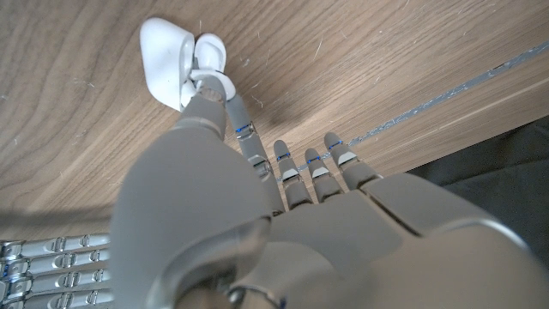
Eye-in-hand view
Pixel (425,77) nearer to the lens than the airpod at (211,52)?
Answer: no
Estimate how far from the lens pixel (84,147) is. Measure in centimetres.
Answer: Approximately 19.7 centimetres.
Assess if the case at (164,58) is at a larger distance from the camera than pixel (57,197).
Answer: no
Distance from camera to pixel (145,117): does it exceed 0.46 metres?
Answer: no
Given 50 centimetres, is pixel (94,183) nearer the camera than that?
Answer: yes
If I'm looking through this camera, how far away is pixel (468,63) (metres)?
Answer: Estimated at 0.219 metres.
